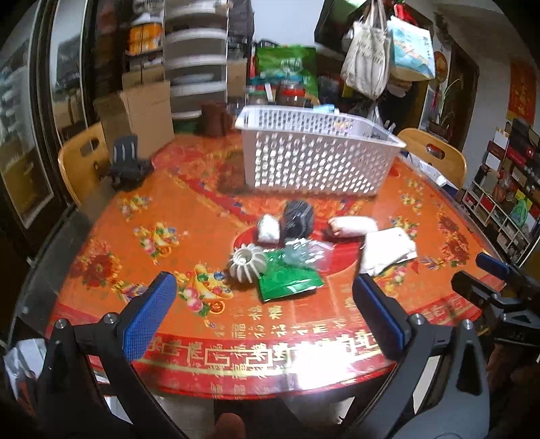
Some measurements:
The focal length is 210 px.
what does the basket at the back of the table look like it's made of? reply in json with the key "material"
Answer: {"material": "plastic"}
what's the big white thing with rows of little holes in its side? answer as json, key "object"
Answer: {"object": "basket"}
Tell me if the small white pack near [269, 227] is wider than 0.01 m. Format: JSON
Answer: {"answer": true}
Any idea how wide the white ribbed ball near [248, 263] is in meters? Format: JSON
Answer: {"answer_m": 0.041}
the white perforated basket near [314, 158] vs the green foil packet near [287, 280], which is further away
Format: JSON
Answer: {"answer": "white perforated basket"}
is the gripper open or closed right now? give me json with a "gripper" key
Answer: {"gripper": "open"}
